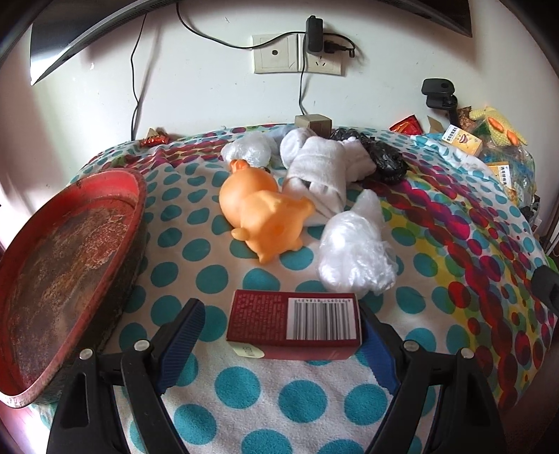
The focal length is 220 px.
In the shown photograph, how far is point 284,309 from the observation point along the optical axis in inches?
3.86

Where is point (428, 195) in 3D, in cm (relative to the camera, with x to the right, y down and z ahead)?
(18.5, -4.2, 22.1)

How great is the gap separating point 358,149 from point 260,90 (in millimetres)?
278

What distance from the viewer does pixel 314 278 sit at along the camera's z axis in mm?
145

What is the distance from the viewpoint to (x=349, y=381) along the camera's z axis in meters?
0.09

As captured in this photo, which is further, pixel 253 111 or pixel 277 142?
pixel 253 111

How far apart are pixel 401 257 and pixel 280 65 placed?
396 millimetres

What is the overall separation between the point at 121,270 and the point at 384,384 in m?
0.16

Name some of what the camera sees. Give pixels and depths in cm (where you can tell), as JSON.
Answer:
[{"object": "rolled white towel", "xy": [319, 166], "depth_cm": 16.3}, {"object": "crumpled clear plastic bag", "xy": [354, 251]}, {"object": "dark red box", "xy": [294, 323], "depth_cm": 9.3}, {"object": "small cardboard cube", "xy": [314, 124], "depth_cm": 29.9}, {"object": "red round tray", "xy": [61, 265]}, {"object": "orange rubber toy", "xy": [262, 216], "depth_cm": 13.1}]

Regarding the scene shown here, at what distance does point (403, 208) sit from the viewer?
206 millimetres

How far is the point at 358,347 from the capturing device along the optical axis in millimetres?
86

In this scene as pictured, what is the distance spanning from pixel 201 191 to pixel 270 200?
132mm

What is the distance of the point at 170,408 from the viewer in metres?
0.08

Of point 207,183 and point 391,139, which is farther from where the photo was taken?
point 391,139

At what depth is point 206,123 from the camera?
413 millimetres

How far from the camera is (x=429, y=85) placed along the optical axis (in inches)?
12.41

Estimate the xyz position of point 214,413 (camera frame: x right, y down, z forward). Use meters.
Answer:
(-0.034, 0.097, 0.078)

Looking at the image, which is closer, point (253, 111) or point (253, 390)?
point (253, 390)
